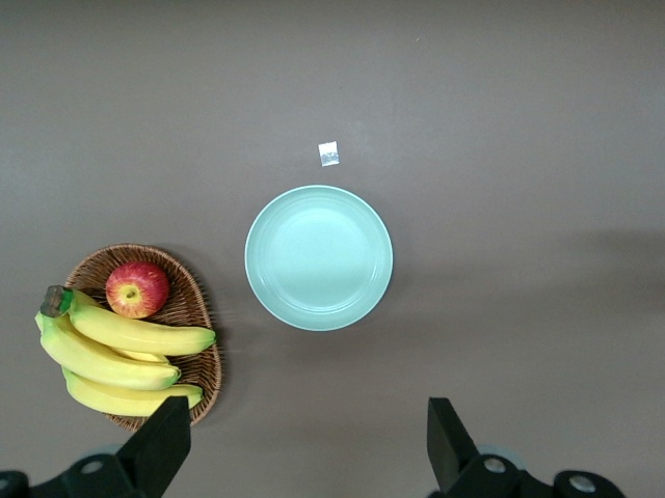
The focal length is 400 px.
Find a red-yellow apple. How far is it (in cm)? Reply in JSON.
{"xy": [137, 285], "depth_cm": 51.0}
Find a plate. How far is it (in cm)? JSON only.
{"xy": [317, 248], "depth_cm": 55.7}
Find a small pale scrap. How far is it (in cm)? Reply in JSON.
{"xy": [328, 155], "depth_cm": 54.4}
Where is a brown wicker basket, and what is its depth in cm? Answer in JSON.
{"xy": [185, 308], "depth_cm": 57.3}
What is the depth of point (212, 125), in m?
0.544
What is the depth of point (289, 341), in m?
0.584
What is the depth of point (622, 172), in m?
0.529
